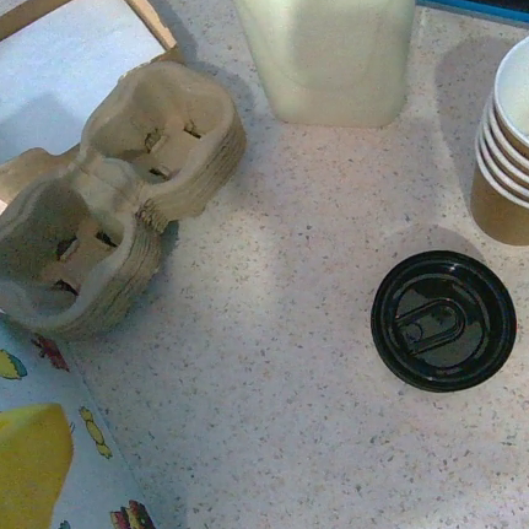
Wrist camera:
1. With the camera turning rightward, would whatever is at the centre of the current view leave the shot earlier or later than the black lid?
Earlier
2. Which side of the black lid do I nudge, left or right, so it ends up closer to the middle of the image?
Right
